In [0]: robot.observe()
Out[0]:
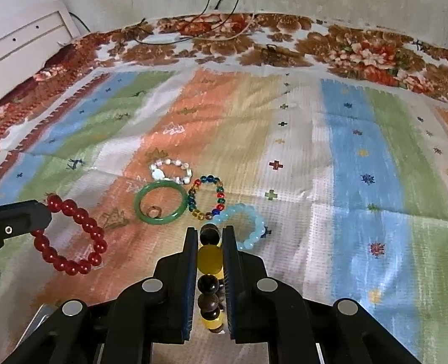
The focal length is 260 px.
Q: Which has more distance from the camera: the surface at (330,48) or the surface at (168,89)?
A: surface at (330,48)
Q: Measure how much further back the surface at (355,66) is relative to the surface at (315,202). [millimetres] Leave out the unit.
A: 303
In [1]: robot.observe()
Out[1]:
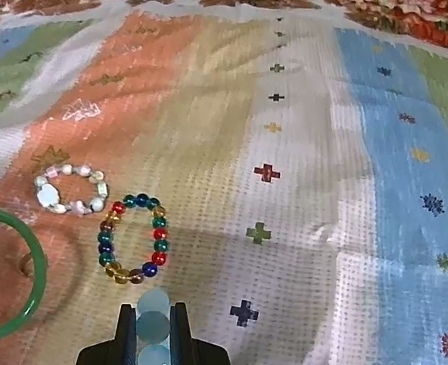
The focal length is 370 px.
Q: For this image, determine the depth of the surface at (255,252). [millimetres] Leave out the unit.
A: 230
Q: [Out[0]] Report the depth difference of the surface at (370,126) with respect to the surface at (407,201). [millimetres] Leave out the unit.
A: 130
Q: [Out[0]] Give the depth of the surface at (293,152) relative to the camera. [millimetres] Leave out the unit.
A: 386
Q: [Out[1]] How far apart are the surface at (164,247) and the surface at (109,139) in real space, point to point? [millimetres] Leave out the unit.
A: 133
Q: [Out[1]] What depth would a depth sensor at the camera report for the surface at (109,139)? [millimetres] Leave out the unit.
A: 315
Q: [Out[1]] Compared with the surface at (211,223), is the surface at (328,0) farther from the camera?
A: Yes
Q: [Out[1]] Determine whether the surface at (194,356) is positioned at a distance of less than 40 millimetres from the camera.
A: No
